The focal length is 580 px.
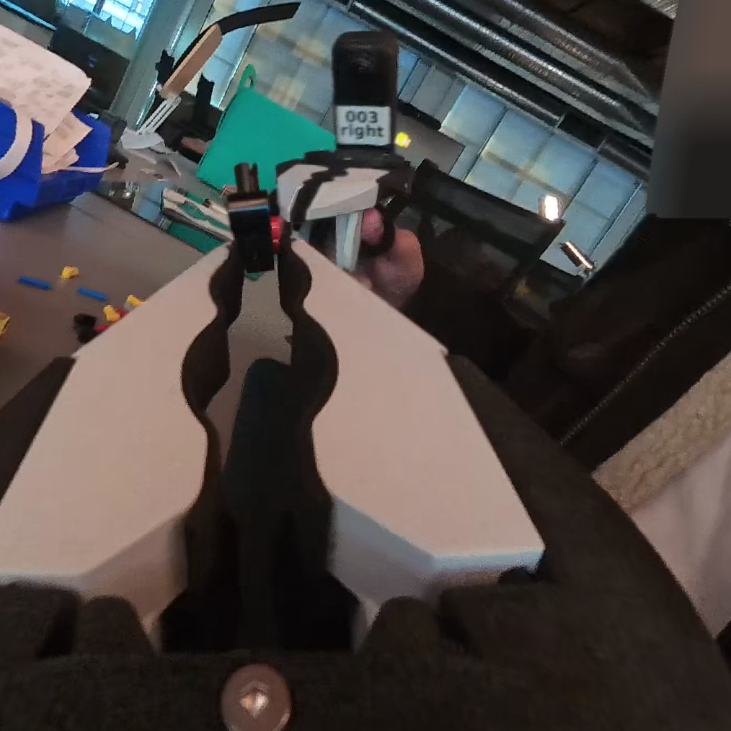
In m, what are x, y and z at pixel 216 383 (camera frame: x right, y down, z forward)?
(-0.028, 0.003, 0.104)

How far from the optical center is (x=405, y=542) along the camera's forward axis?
0.233 ft

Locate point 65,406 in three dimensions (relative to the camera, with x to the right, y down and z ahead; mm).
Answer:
(-44, 6, 80)

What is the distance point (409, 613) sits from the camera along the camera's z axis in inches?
2.52

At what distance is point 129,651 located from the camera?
0.056 metres

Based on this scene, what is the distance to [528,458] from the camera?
0.084 metres

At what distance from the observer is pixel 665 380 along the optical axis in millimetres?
323

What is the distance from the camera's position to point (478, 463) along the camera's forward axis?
0.082 meters

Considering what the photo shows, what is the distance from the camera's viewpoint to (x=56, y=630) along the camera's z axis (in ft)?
0.190

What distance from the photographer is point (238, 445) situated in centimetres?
35.5

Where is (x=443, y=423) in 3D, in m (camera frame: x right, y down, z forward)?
(0.010, 0.008, 0.087)

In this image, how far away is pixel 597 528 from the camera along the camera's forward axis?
77 mm

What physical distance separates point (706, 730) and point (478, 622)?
20 millimetres
